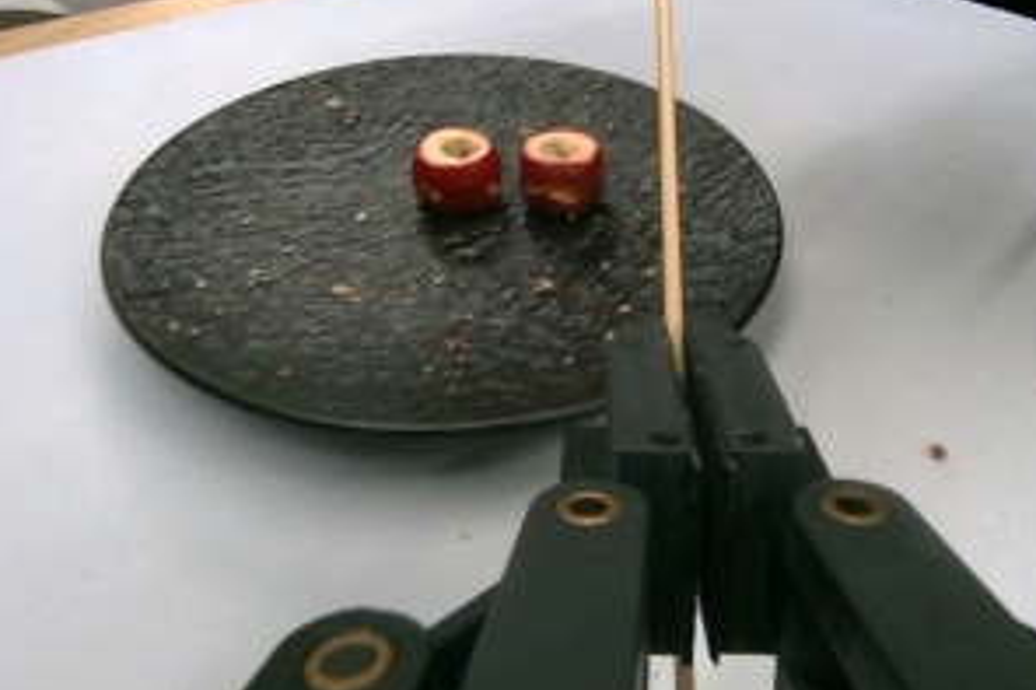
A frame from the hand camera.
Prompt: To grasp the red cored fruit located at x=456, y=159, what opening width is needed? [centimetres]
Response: 2.8cm

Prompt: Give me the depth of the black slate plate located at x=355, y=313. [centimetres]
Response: 21.9cm

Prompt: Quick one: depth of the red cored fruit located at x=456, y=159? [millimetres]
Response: 251mm

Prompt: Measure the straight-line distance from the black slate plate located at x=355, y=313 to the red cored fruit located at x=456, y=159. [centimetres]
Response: 6.6cm

